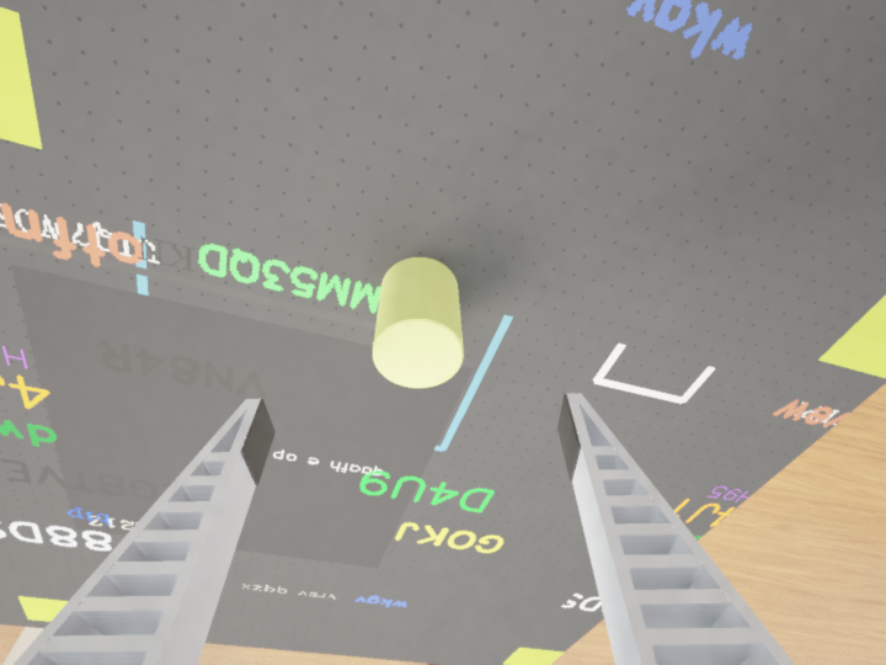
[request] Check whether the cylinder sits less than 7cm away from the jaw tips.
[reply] yes
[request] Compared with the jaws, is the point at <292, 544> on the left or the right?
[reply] left
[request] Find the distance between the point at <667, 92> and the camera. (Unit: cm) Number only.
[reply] 15.6
